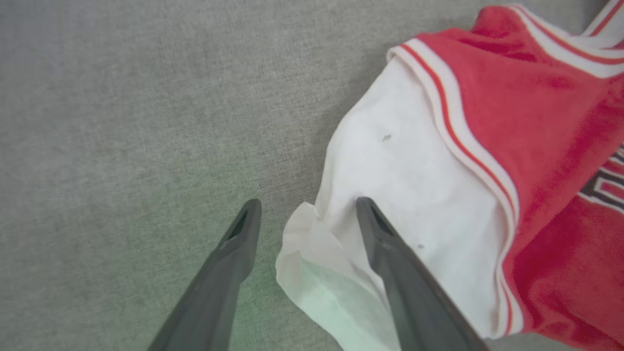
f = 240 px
What's the distance to the white sleeve @ (405, 165) from the camera position, in millimetres? Answer: About 122 mm
Let me know the depth of the spot at (306, 17). Measure in millimetres. Answer: About 153 mm
Measure how far the spot at (57, 279) and the white sleeve @ (405, 165) are from each other. Measure in millimetres. Answer: About 191 mm
how far away is the spot at (469, 281) from the camera in this shot
Measure in millimetres. Answer: About 121 mm
What's the straight distance from the spot at (306, 17) over to the spot at (515, 205), in millimetres? Answer: About 165 mm
How far does the spot at (276, 148) lie from the point of view of this shot, in millimetres? Answer: About 137 mm
